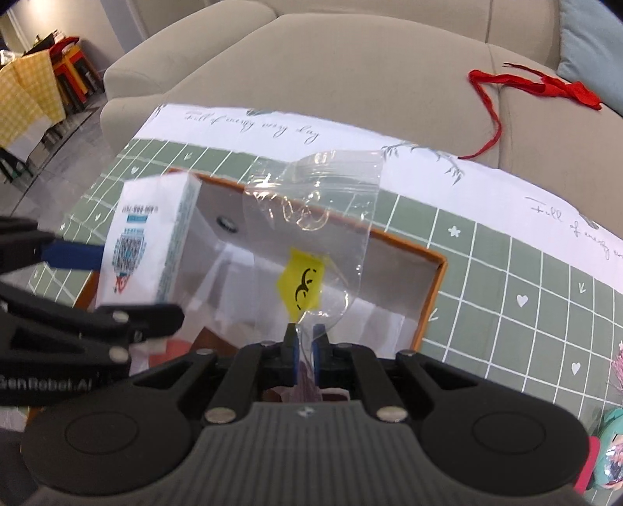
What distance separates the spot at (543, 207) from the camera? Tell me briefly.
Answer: I'd estimate 28.0 centimetres.
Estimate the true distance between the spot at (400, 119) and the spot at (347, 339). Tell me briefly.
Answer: Roughly 33.1 centimetres in a straight line.
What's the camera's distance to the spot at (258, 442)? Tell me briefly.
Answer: I'd estimate 4.8 centimetres.
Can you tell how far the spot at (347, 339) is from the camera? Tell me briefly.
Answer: 24.2 centimetres, roughly.
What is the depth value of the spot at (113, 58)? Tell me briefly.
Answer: It's 149.2 centimetres away.
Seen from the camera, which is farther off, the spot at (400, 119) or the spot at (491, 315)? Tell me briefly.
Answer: The spot at (400, 119) is more distant.
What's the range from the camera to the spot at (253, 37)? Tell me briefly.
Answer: About 63.3 centimetres.
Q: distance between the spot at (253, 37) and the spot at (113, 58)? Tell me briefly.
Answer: About 190.9 centimetres, straight-line.
